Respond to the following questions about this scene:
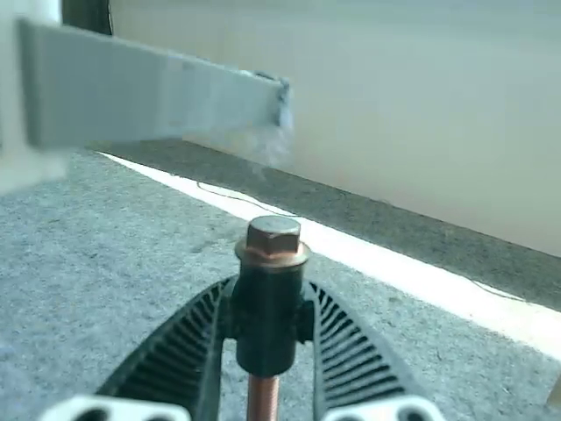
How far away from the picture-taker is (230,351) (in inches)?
10.99

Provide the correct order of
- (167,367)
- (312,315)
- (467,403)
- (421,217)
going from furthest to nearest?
(421,217)
(467,403)
(312,315)
(167,367)

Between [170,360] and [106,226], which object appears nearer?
[170,360]

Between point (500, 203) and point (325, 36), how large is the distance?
0.278m

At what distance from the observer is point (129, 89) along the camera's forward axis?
0.093m

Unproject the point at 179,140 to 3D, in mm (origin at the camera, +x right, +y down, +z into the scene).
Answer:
(-188, -119, 669)

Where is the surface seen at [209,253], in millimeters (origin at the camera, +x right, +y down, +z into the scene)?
(-79, 41, 383)

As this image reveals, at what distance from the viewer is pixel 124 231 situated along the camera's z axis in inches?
16.17

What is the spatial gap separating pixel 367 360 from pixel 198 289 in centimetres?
26.6

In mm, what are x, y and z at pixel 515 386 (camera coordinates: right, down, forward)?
(154, 119, 270)

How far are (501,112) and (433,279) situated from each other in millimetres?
184

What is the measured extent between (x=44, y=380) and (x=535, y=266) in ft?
1.430

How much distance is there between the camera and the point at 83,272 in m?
0.349

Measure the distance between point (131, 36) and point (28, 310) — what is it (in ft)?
1.702

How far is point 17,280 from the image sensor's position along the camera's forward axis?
1.094 feet

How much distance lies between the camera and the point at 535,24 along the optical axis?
359mm

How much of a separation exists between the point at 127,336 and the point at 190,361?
22.7 cm

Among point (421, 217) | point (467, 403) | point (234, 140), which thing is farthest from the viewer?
point (234, 140)

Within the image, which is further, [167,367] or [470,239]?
[470,239]

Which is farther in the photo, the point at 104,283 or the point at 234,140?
the point at 234,140

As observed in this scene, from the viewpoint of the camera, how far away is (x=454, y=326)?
31.8 centimetres

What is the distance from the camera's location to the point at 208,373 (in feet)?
0.284

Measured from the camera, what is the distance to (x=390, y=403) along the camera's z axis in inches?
3.01
